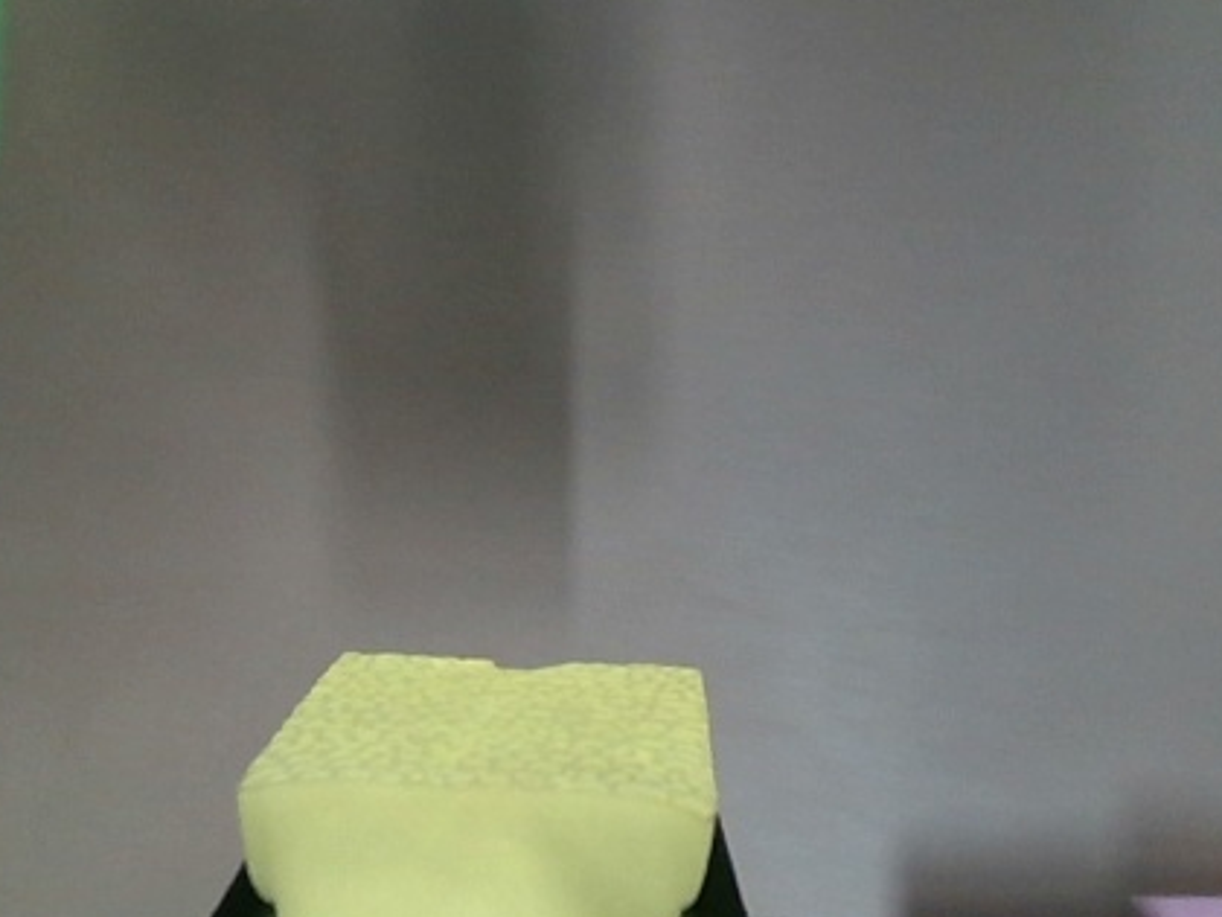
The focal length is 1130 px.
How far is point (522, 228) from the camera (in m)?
0.318
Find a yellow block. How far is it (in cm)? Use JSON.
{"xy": [481, 836], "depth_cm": 13.7}
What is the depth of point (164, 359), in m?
0.329
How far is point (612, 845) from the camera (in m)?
0.136
